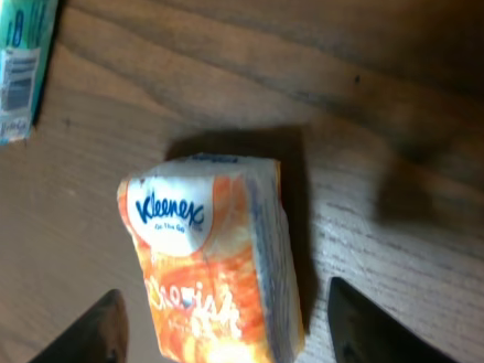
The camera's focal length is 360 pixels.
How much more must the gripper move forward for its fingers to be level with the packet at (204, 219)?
1.7 cm.

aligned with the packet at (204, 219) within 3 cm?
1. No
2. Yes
2.

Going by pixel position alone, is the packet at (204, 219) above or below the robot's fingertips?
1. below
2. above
2.

